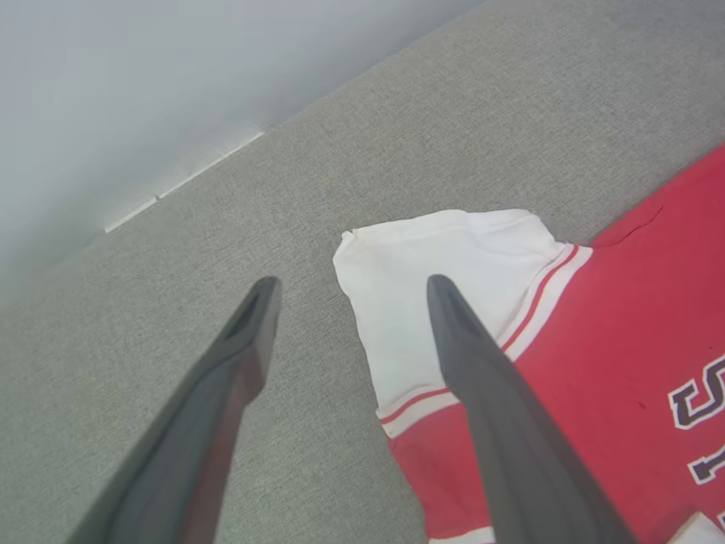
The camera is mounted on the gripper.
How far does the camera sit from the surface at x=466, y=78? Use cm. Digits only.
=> 29.4
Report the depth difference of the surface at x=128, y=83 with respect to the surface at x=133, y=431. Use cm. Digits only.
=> 11.2
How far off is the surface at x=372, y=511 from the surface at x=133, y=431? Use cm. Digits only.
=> 17.2
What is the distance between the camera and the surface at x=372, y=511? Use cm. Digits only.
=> 22.2
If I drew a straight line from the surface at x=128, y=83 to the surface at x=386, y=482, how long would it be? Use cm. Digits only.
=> 43.5
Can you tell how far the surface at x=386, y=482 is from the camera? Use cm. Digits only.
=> 22.4
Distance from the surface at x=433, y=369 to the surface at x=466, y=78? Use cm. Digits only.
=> 23.1
